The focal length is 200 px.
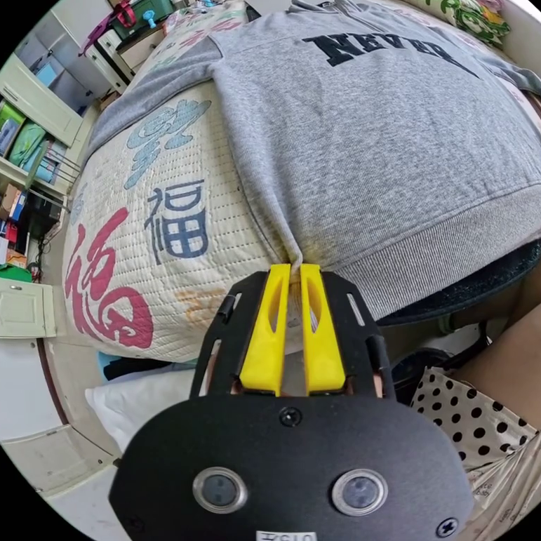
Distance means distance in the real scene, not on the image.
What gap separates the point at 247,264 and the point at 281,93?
250mm

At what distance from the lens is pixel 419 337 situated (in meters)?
0.656

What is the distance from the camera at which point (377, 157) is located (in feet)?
0.557

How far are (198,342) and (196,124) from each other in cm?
33.8

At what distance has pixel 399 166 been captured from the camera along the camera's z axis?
0.164m

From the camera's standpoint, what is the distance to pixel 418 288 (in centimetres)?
17.0

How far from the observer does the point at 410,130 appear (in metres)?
0.160

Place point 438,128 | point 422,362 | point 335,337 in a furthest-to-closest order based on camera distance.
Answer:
point 422,362 > point 438,128 > point 335,337

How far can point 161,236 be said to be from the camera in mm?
226

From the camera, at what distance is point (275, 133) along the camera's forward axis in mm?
201

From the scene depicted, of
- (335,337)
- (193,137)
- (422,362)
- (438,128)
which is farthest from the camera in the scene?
(422,362)

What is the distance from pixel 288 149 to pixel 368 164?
8.9 centimetres

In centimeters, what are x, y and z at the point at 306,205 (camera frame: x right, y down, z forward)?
(3.4, -6.3, 18.1)

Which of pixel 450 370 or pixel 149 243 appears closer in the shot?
pixel 149 243

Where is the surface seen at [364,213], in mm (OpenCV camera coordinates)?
(90, -55, 170)

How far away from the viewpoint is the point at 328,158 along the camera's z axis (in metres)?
0.183

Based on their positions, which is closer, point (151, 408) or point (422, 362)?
point (151, 408)

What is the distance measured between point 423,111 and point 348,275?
25.2 centimetres

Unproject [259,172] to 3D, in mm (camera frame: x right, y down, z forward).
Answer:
(-14, -103, 192)

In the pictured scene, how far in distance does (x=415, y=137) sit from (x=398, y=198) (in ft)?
0.314

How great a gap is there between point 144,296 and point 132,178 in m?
0.188

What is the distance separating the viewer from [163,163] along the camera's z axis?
24.7 centimetres

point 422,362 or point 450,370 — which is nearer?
point 450,370
